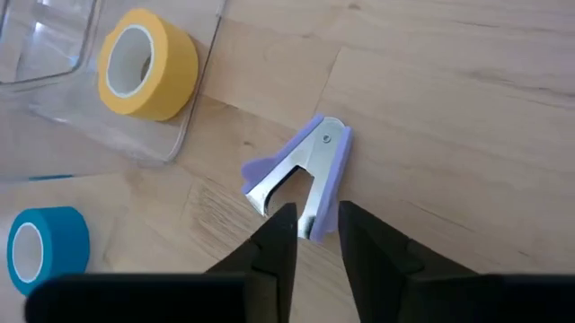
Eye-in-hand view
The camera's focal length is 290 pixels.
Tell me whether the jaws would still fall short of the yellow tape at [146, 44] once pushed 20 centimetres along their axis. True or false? false
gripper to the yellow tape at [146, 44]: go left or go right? Left, no doubt.
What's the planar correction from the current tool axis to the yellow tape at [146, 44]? Move 9.7 centimetres to the left and 6.2 centimetres up.
